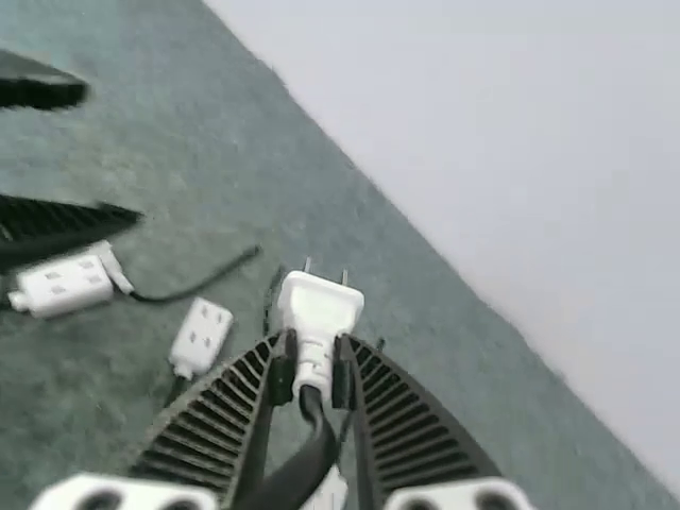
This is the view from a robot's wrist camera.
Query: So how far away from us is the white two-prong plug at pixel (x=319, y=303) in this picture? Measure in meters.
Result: 0.14 m from the camera.
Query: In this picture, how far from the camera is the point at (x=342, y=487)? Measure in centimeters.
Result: Maybe 35 cm.
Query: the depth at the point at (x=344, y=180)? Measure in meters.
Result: I'd estimate 0.55 m.
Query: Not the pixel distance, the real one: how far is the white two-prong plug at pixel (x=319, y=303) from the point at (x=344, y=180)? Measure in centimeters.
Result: 43 cm
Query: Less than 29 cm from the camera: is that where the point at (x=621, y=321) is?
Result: Nope.
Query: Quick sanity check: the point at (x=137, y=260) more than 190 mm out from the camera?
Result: Yep.
